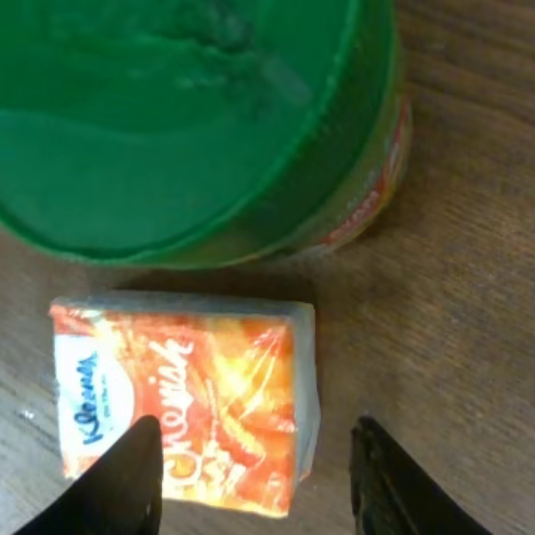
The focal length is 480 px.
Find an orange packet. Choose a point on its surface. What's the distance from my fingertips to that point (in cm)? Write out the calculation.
Where the fingertips would meet: pixel (248, 443), depth ≈ 9.5 cm
Orange packet: pixel (196, 361), depth ≈ 12.0 cm
Forward = object depth - fingertip depth = 12.0 - 9.5 = 2.5 cm
Right of the fingertips ≈ -1.3 cm
Down from the fingertips ≈ -1.1 cm
Total distance = sqrt(forward^2 + right^2 + down^2) = sqrt(2.5^2 + (-1.3)^2 + (-1.1)^2) = 3.0 cm
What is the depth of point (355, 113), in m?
0.06
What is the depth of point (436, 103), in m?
0.12
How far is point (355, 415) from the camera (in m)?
0.13
